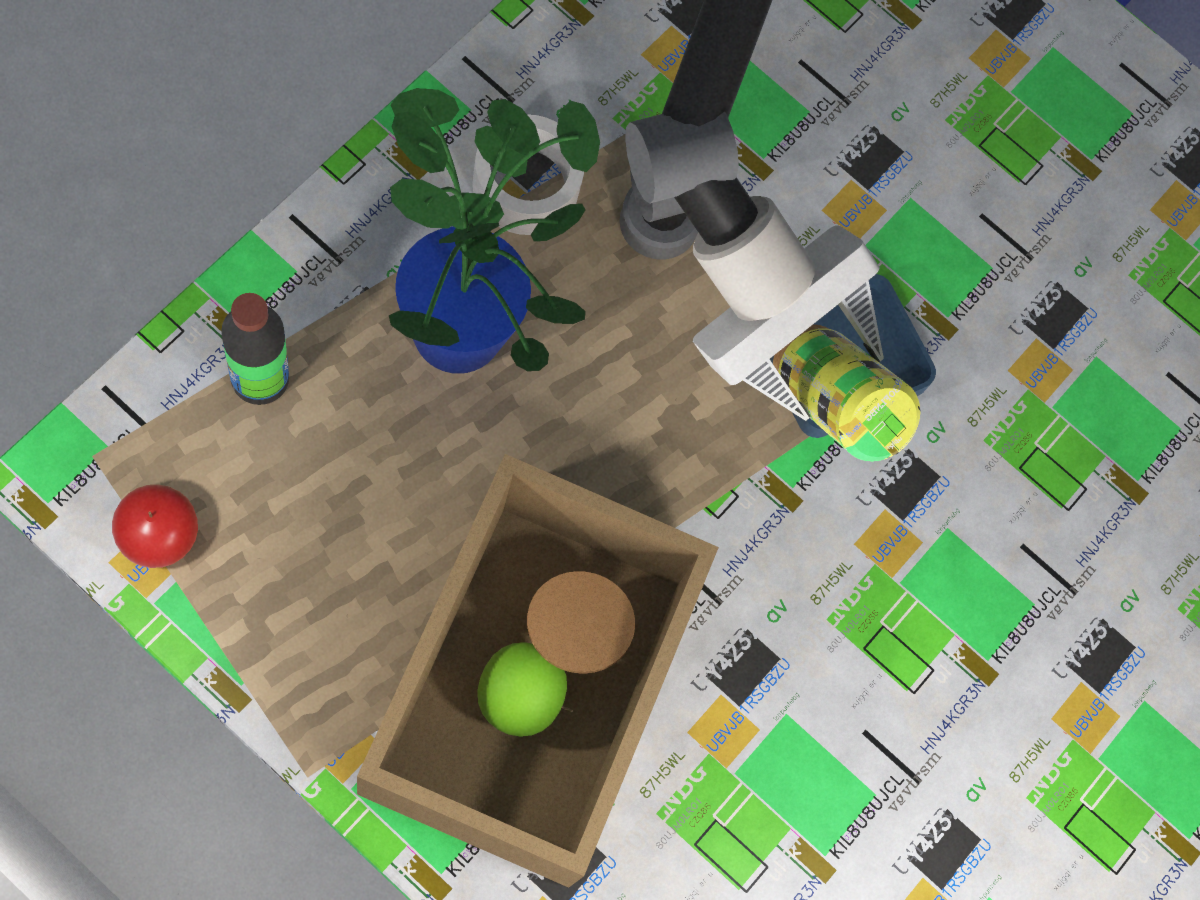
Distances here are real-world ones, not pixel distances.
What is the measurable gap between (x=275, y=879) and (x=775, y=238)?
134.9cm

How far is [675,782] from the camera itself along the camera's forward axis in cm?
167.3

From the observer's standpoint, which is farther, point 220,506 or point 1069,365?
point 1069,365

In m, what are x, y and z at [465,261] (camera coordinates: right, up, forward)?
(-0.113, 0.158, 1.586)

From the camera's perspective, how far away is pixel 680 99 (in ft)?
4.347

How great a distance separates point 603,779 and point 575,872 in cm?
8.8

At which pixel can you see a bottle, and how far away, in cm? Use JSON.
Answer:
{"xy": [255, 350], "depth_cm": 160.8}

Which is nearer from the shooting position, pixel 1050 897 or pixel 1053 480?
pixel 1050 897

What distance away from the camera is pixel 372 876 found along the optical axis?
240.1 cm

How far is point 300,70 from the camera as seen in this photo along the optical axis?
2724 millimetres

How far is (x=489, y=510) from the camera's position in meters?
1.602

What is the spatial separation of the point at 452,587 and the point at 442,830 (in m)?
0.218

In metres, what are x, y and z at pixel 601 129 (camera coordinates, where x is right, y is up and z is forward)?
(0.001, 0.315, 1.855)

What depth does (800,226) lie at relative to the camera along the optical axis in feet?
6.068

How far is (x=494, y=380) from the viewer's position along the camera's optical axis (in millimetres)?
1764

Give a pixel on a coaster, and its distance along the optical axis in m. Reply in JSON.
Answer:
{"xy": [581, 622], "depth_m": 1.631}

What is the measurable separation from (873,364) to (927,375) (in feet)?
1.294

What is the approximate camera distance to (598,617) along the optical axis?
5.366ft

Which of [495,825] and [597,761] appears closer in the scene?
[495,825]
